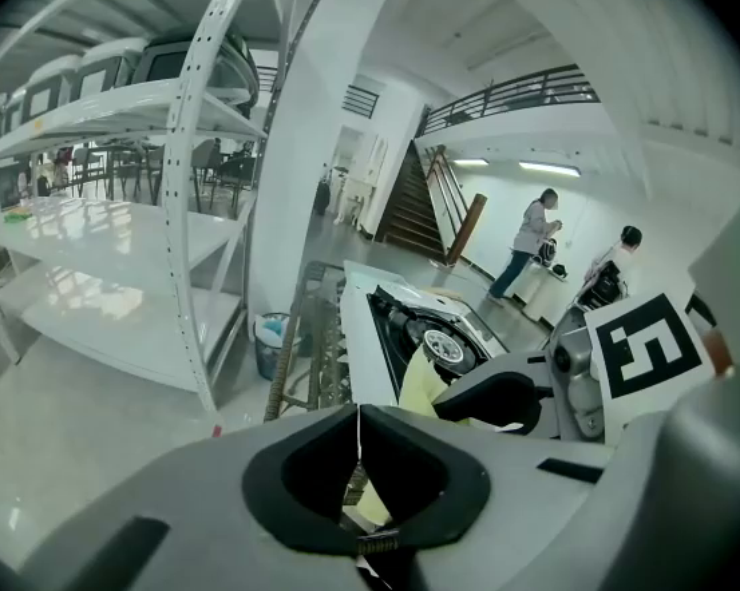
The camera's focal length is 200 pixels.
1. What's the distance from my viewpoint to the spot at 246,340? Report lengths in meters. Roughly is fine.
0.97 m
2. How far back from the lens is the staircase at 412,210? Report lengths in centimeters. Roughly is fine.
357 cm
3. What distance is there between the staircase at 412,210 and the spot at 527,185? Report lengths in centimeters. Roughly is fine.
222 cm
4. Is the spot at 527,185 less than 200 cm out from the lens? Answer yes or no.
No
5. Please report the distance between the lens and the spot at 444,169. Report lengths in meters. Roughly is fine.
3.94 m
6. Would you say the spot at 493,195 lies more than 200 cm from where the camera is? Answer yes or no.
Yes
